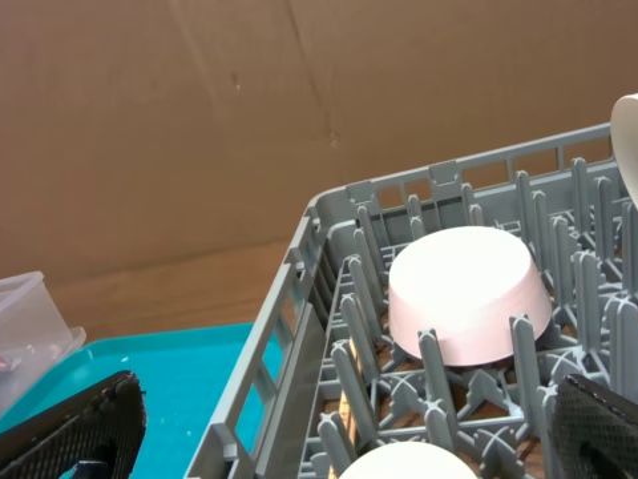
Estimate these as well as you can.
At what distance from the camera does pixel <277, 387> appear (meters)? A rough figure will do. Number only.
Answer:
0.29
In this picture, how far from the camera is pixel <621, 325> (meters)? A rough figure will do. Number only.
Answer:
0.22
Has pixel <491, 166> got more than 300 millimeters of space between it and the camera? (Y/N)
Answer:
Y
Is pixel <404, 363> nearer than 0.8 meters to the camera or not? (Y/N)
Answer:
Y
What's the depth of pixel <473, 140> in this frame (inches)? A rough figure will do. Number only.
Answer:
22
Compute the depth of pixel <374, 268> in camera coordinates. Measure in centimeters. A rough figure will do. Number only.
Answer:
43
